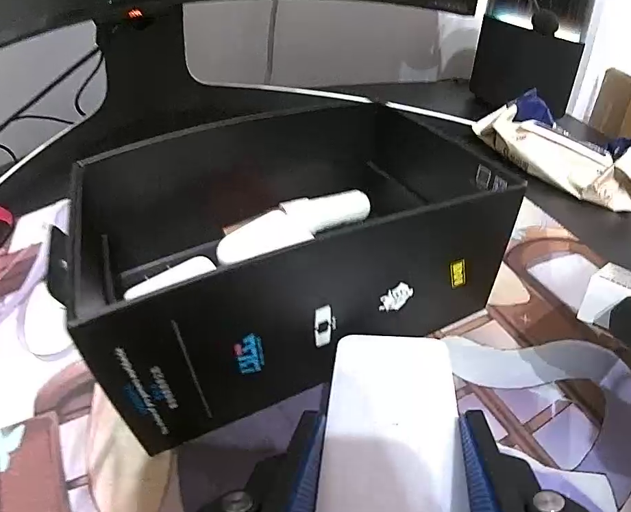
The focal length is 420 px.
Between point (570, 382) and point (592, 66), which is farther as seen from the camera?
point (592, 66)

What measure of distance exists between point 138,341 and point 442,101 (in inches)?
19.33

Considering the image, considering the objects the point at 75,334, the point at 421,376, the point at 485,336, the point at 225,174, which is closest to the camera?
the point at 75,334

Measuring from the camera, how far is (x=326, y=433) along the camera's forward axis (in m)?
0.109

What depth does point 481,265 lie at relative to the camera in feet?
0.572

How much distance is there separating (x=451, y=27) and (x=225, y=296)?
0.640 m

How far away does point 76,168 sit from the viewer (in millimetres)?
174

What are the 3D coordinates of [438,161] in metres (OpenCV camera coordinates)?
(0.061, -0.049, 0.205)

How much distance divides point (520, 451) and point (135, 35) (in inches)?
18.57

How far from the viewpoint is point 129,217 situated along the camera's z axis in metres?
0.206

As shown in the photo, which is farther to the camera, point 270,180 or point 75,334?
point 270,180

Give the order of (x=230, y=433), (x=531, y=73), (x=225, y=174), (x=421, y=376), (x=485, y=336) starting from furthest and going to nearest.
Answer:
(x=531, y=73) > (x=225, y=174) > (x=485, y=336) > (x=230, y=433) > (x=421, y=376)

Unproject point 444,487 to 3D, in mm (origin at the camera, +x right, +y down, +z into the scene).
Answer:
(31, 59, 91)

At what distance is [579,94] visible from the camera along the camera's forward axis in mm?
527

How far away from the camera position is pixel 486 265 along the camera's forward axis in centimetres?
17.7

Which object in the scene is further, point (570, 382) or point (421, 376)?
point (570, 382)

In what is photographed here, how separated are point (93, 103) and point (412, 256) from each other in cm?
43.2

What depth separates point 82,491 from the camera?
0.127 metres

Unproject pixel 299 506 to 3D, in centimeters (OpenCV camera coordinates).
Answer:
(-0.5, 5.3, 7.9)

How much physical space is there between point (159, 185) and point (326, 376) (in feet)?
0.417

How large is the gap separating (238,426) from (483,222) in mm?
126

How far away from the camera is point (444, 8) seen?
334 millimetres

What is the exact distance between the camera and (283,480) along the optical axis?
83 mm
